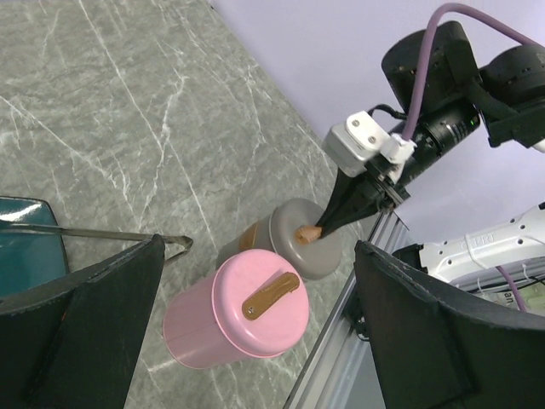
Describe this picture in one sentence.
A pink lidded container and a grey one stand on a grey marble-patterned surface, with another robot arm reaching to the grey container and part of a dark teal object at the left edge.
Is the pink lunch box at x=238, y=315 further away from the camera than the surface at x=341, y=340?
Nope
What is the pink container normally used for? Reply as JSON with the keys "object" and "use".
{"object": "pink container", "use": "holding and storing things, such as food"}
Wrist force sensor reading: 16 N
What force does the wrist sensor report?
16 N
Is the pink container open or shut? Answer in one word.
Shut
